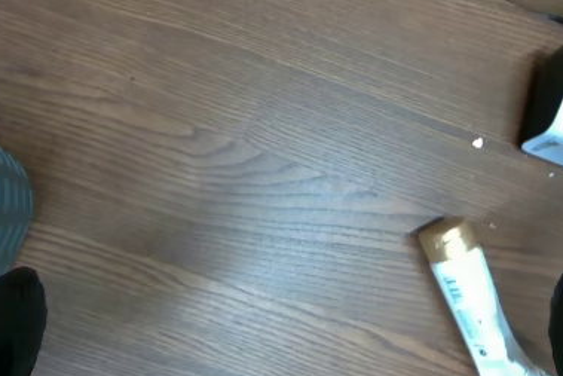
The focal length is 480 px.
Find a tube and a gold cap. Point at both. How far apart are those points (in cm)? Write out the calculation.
Tube: at (479, 320), depth ≈ 43.2 cm
Gold cap: at (446, 238), depth ≈ 44.5 cm
Difference across the image ≈ 7.6 cm
Depth difference = 44.5 − 43.2 = 1.3 cm
Total distance = √(difference across the image² + depth difference²) = √(7.6² + 1.3²) = 7.7 cm
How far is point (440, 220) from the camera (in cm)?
47.8
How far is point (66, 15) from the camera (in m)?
0.443
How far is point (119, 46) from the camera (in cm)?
44.8
